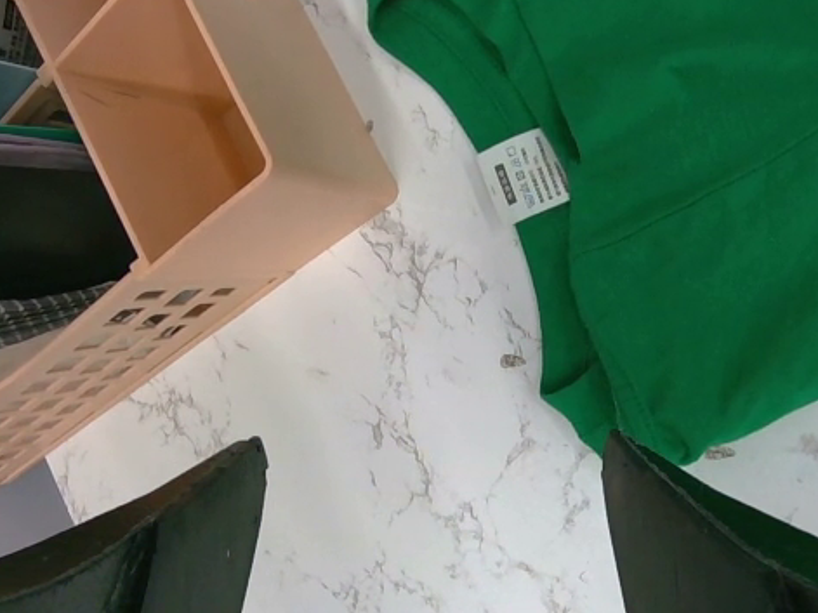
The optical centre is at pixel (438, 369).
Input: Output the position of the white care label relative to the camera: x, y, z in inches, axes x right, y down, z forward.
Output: (1.3, -2.9, 10.1)
